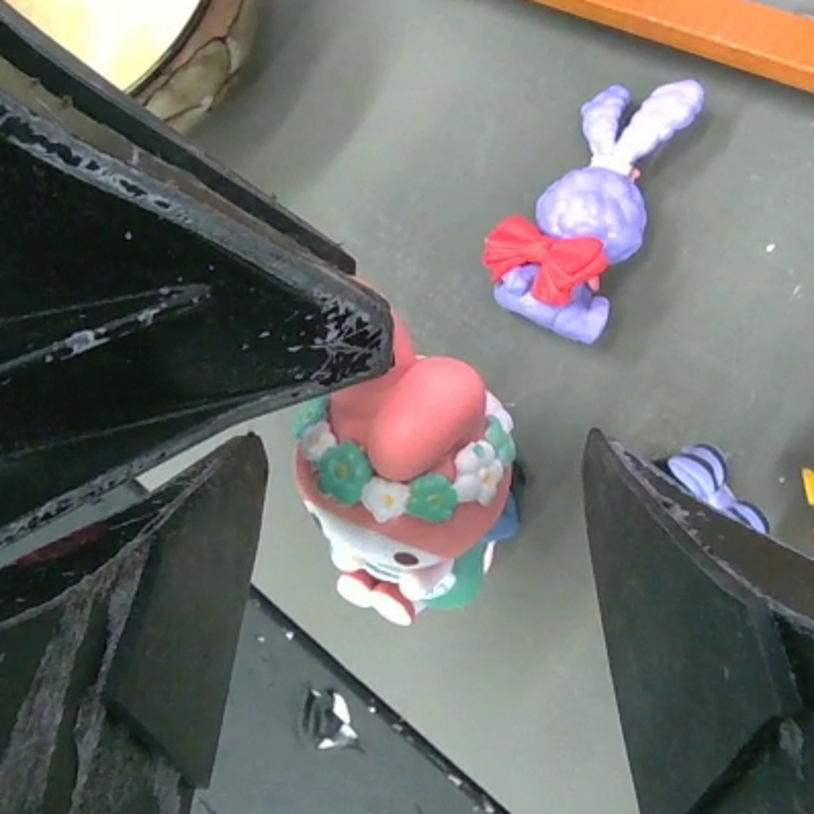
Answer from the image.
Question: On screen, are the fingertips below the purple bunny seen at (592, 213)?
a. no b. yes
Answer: b

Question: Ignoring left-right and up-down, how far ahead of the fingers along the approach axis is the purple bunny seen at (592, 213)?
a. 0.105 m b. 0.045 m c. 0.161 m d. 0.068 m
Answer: a

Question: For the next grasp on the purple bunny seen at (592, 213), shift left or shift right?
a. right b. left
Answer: a

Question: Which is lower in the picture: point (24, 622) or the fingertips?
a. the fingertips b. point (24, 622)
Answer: b

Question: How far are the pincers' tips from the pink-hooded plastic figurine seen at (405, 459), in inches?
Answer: 0.5 in.

